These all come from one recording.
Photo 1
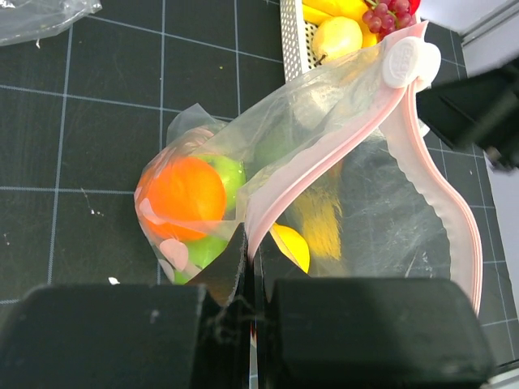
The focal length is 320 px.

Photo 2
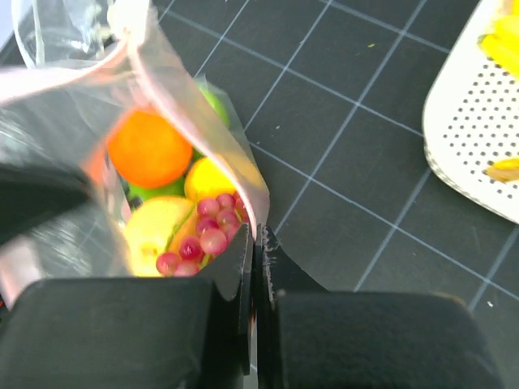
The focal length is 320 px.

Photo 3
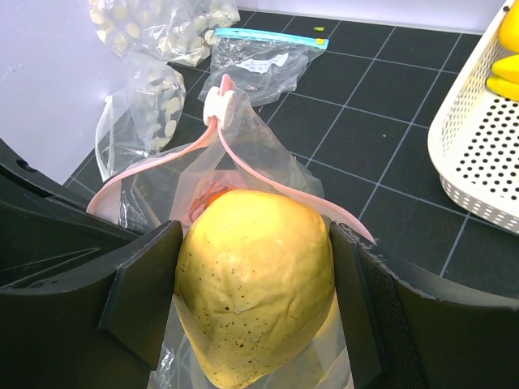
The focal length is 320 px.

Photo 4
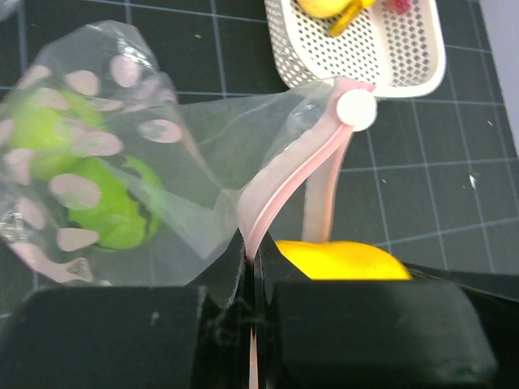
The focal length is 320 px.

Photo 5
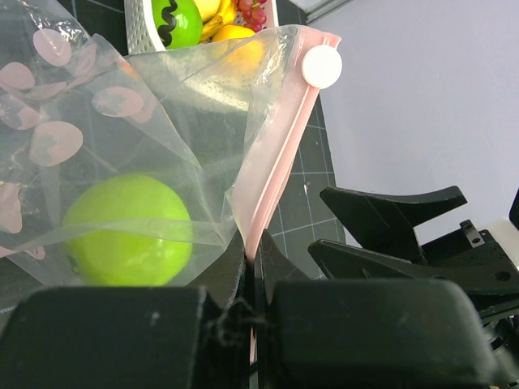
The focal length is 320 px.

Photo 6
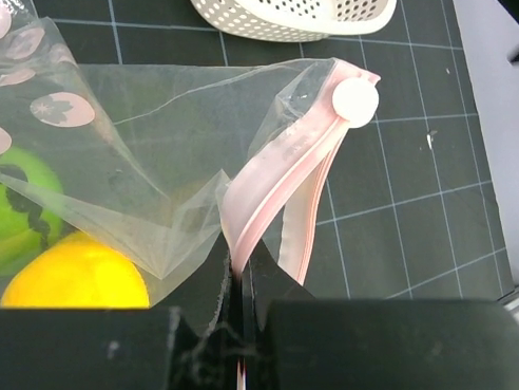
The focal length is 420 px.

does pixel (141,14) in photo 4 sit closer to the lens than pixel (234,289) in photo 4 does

No

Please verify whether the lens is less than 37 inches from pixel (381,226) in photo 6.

Yes

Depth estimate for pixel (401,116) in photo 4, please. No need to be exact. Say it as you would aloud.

Twenty inches

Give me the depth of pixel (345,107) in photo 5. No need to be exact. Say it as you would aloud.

Thirty-two inches

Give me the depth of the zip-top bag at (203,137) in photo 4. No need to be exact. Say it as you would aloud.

Fifteen inches

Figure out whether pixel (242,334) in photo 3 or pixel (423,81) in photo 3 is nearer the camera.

Pixel (242,334) in photo 3

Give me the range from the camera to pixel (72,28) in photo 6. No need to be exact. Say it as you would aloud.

Thirteen inches

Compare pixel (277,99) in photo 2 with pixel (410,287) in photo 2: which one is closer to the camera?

Pixel (410,287) in photo 2

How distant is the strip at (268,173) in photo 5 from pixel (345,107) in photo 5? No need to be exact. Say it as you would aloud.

Twenty-nine inches

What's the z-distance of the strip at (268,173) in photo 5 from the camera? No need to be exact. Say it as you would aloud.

Five inches

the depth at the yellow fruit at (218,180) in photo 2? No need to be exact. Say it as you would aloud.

Eleven inches

